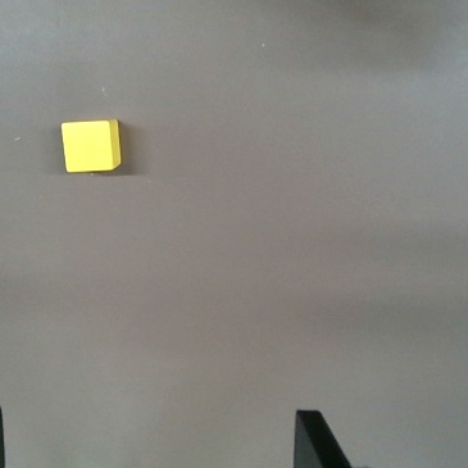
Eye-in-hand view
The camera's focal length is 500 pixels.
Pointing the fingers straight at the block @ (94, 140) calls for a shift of 3.1 inches to the left and 4.8 inches up.
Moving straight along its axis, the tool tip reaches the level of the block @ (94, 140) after 14.0 inches.
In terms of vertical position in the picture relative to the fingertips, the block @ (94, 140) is further up.
